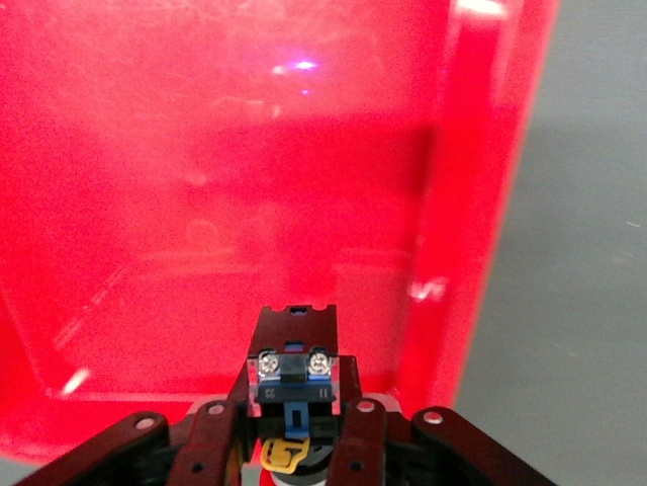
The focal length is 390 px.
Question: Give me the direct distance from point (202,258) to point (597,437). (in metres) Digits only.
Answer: 0.287

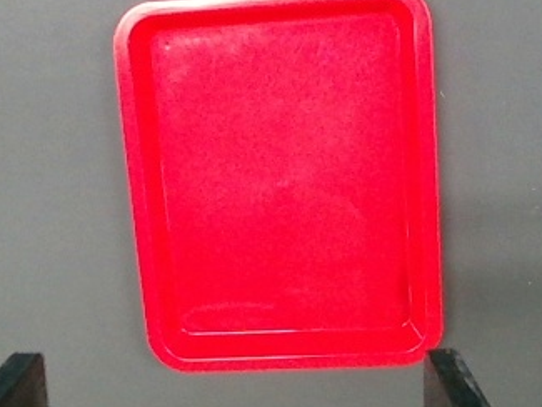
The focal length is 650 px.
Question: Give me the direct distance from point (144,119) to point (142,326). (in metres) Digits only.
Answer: 0.198

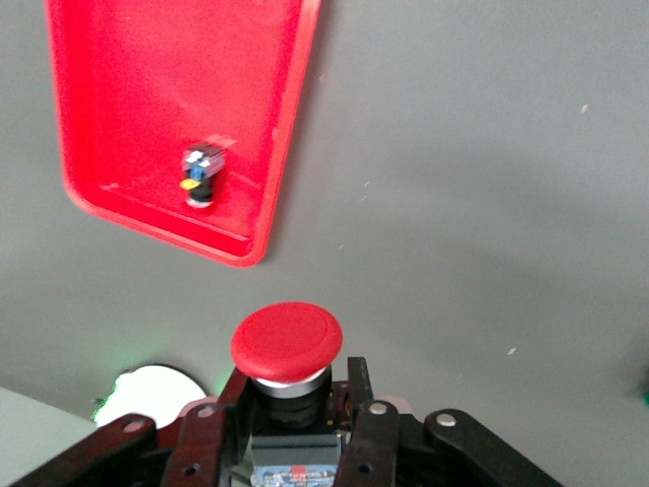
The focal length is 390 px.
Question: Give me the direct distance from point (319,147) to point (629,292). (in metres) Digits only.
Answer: 0.363

